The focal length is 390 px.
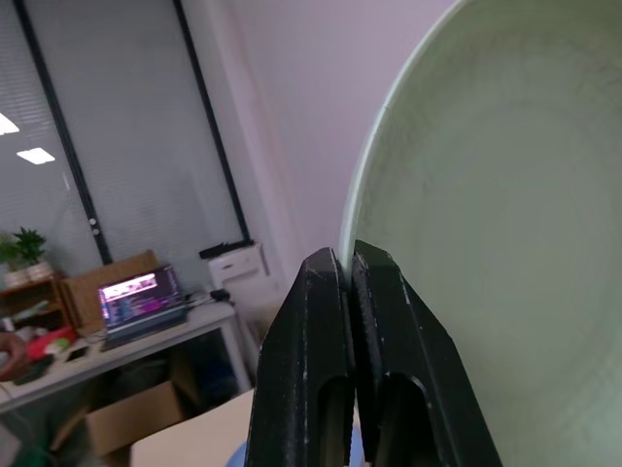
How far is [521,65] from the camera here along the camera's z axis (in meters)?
0.125

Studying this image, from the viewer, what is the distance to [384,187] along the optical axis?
10.5cm

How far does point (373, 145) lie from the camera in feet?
0.302

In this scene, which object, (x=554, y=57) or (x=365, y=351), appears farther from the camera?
(x=554, y=57)

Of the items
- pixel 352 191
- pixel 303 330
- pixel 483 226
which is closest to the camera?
pixel 303 330

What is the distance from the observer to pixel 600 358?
14.1cm

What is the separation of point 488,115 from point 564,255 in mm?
59

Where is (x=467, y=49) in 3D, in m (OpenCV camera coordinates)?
(0.047, -0.054, 0.111)

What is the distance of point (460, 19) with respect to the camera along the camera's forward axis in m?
0.103

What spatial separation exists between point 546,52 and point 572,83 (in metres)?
0.017

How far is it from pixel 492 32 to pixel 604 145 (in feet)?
0.223

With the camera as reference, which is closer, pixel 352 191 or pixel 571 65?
pixel 352 191

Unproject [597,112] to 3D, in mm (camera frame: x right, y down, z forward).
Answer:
(107, -45, 140)

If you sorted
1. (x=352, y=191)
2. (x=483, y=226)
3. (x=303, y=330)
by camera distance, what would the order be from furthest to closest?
(x=483, y=226), (x=352, y=191), (x=303, y=330)

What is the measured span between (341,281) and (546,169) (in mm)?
100

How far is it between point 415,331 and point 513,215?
3.31 inches

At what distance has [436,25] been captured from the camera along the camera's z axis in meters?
0.100

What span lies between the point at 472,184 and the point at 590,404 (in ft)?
0.302

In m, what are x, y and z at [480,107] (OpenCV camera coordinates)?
(0.056, -0.040, 0.122)

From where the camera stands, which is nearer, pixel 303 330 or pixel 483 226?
pixel 303 330

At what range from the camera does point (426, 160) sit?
114 millimetres

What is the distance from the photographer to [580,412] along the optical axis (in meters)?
0.135

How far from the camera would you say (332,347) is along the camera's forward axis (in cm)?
6.3
